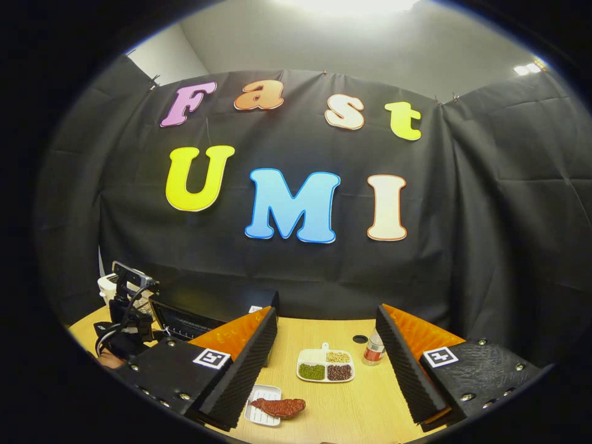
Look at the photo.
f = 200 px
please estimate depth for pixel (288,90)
Pixel (288,90) appears at a camera distance of 70.5 centimetres.
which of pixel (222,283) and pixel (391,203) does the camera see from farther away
Comparing pixel (222,283) with pixel (391,203), the object at greater depth is pixel (391,203).
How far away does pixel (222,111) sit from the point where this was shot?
In this image, the depth of pixel (222,111) is roughly 70.6 centimetres.
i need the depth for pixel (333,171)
Relative to the camera, pixel (333,171) sits at a depth of 71.0 centimetres.
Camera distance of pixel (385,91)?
Seen from the camera, pixel (385,91) lies at a depth of 71.5 centimetres.
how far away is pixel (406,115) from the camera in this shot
In camera coordinates, pixel (406,115) has a depth of 70.9 centimetres.
